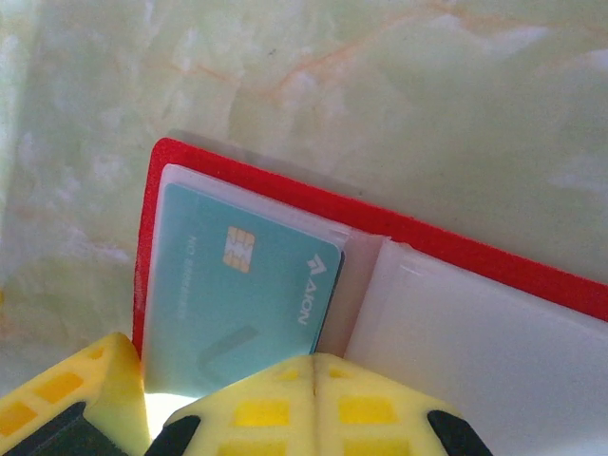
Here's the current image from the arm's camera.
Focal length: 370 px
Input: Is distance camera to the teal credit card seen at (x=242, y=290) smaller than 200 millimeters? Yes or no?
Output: Yes
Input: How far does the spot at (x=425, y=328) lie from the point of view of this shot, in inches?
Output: 3.2
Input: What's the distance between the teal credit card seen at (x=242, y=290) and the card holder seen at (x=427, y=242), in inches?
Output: 1.9
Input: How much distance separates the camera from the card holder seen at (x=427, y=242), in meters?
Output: 0.082
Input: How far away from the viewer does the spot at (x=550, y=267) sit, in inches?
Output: 2.9
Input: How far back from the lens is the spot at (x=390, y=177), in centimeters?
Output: 8.7
